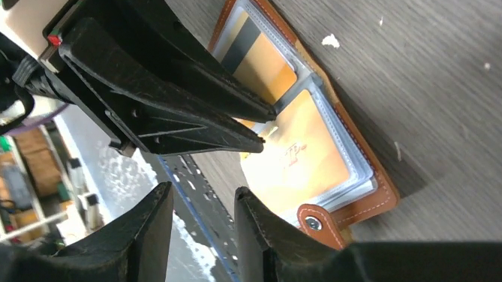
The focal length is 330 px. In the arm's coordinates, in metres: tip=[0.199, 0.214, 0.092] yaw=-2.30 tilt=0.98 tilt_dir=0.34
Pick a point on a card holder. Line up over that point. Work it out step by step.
Card holder: at (359, 209)
Spot straight below the gripper: (299, 149)
Offset right in the picture ≈ 0.042 m
Offset up in the picture ≈ -0.017 m
Picture right, in the arm's axes = (cos(yaw), sin(yaw)) = (cos(-2.30), sin(-2.30)) = (-0.666, -0.746)
Picture up, in the arm's axes = (-sin(yaw), cos(yaw)) = (0.746, -0.666)
Move = offset right × picture right + offset up × picture up = 0.042 × (-0.666, -0.746) + (-0.017) × (0.746, -0.666) = (-0.041, -0.020) m
New position = tip + move = (0.199, 0.214) + (-0.041, -0.020) = (0.158, 0.194) m
Distance to move = √((-0.041)² + (-0.020)²) = 0.046 m
Lined up before the move (within 0.02 m)? 0.046 ≥ 0.02, so no
